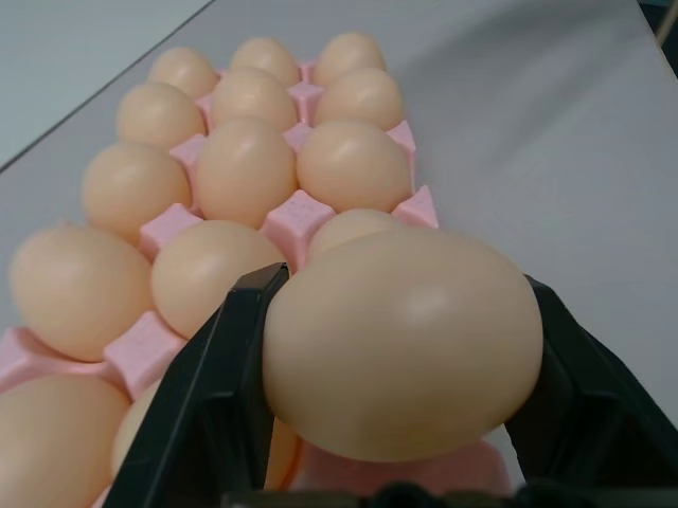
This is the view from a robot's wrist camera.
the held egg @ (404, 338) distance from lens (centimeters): 6.2
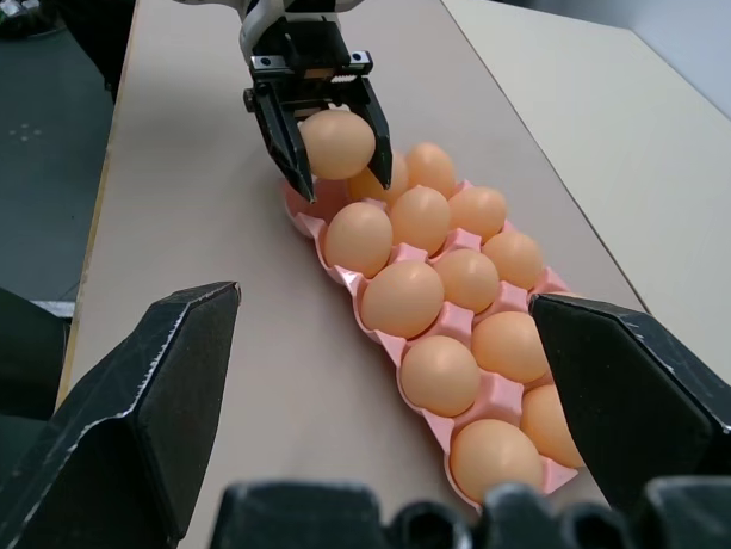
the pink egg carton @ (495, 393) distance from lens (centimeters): 23.6
